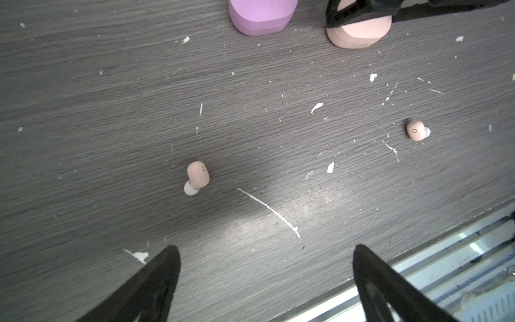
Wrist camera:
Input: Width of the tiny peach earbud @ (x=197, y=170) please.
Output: 0.017 m
